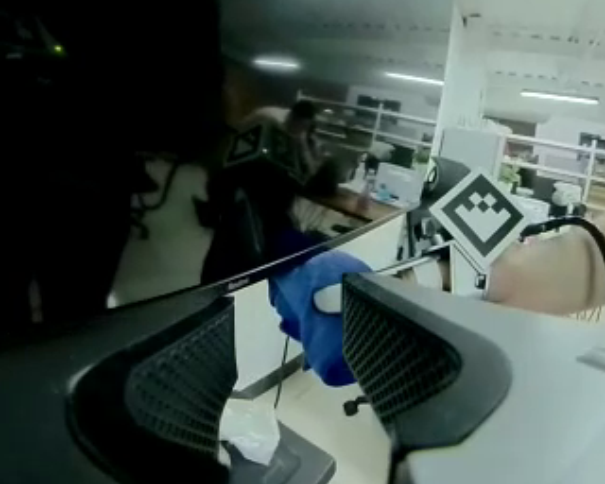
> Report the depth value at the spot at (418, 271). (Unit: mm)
Around 236 millimetres
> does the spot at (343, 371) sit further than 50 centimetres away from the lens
No
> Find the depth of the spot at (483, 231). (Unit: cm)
Around 21.6 centimetres
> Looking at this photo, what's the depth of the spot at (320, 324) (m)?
Around 0.248 metres
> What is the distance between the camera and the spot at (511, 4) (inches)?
Around 71.2 inches
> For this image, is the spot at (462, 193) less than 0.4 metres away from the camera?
Yes
